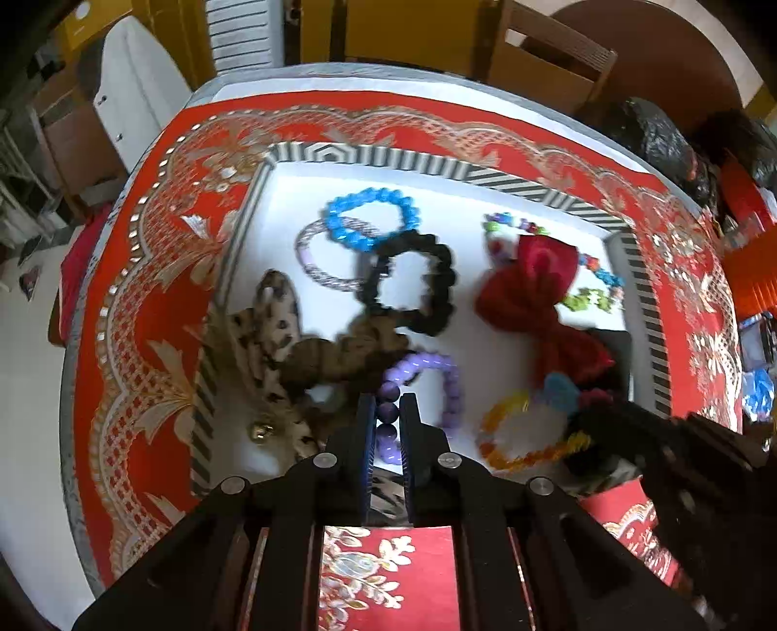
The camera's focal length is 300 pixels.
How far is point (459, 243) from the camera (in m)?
0.21
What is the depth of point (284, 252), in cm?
18.3
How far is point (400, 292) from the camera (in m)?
0.19
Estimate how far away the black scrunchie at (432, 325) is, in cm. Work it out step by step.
Physical size ≈ 5.1 cm
Opposite edges: (374, 265), (449, 293)
Size in the image = √((449 - 374)² + (293 - 265)²) = 80 px
Depth = focal length × physical size / size in the image = 300 × 5.1 / 80 = 19.1 cm
